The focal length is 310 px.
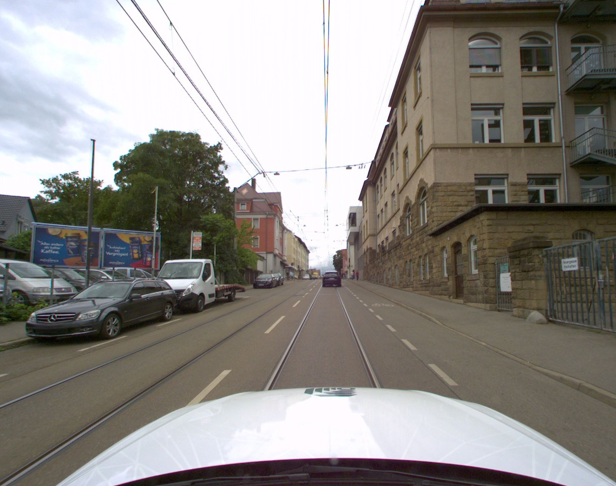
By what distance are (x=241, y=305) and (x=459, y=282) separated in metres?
10.0

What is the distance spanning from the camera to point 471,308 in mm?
11017

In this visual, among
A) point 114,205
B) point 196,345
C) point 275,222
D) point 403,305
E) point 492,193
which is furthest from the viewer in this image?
point 275,222

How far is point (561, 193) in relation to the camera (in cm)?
1604

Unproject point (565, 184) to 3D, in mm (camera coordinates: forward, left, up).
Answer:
(15965, -13656, 3053)

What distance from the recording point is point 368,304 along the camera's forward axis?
14.3m

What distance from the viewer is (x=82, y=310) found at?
7.52m

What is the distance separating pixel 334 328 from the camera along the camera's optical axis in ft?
27.5

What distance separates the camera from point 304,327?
857 centimetres

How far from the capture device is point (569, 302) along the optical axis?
401 inches

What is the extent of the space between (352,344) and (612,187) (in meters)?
17.0

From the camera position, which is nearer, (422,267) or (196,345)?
(196,345)

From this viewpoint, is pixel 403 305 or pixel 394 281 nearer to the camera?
pixel 403 305

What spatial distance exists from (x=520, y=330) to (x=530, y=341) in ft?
3.67

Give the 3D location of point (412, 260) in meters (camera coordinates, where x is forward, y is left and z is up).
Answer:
(20.95, -7.22, -1.21)

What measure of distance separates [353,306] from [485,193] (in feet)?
41.9

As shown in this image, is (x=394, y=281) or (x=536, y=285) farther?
(x=394, y=281)

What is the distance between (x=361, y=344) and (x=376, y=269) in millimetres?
30069

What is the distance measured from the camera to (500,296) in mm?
10377

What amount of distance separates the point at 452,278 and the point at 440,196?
187 inches

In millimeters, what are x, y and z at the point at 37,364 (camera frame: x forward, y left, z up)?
(5752, 4866, -2178)

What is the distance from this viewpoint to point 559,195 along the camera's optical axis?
16105 mm

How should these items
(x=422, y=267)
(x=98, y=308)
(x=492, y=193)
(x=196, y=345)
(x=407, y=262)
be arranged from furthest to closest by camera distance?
(x=407, y=262) > (x=492, y=193) > (x=422, y=267) > (x=98, y=308) > (x=196, y=345)
